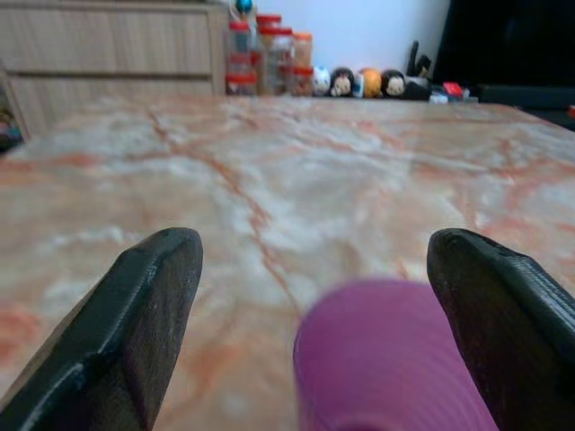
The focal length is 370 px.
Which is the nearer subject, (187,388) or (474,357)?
(474,357)

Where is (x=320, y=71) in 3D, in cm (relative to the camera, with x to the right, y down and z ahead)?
(11.8, -60.3, 152.1)

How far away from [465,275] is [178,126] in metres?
0.57

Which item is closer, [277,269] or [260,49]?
[277,269]

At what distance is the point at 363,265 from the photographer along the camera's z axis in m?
0.29

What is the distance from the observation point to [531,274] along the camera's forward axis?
0.07 m

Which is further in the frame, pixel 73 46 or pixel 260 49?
pixel 260 49

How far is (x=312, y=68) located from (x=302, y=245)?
125.3 cm

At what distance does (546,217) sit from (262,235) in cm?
28.9

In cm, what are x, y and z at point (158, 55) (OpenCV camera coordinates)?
(-36.2, -43.7, 98.7)

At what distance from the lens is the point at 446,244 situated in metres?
0.10

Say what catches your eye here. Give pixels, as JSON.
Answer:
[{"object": "cup", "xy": [395, 359]}]

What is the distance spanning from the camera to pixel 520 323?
6.5 cm

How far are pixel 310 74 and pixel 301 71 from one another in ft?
0.14

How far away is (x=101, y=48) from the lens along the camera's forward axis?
0.96 meters

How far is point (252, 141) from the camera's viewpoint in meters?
0.54

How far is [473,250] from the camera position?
0.08 meters

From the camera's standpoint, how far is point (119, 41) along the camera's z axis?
961 mm
